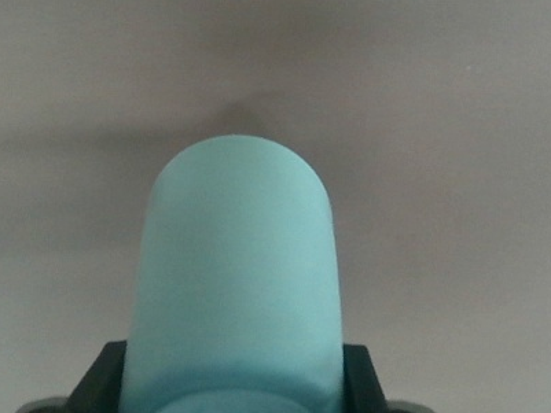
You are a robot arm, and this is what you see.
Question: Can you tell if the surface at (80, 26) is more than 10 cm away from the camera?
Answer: Yes

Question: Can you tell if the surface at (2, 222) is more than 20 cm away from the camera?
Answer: Yes

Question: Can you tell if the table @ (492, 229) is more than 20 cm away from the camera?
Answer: Yes

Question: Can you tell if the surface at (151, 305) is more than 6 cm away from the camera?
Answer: Yes

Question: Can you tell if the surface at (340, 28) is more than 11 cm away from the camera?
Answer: Yes

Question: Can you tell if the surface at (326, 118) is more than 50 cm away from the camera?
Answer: No

